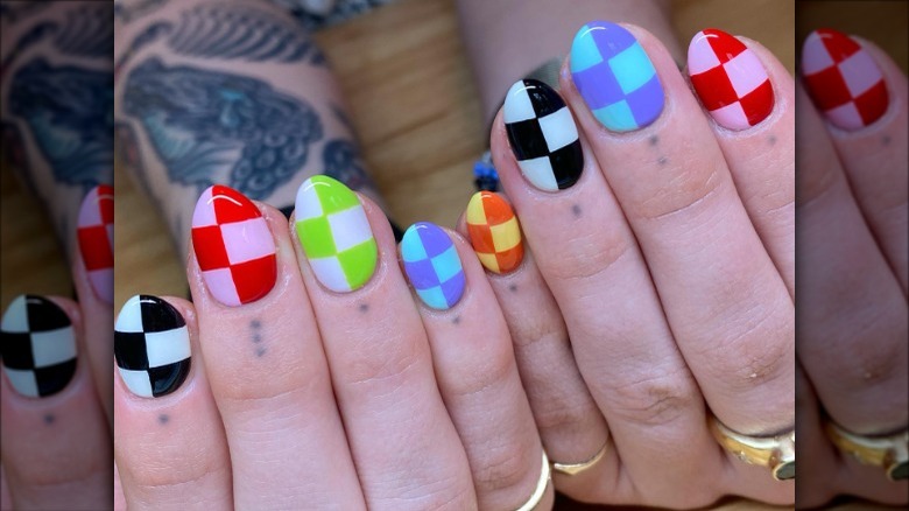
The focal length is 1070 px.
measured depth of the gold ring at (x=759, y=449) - 16.7 cm.
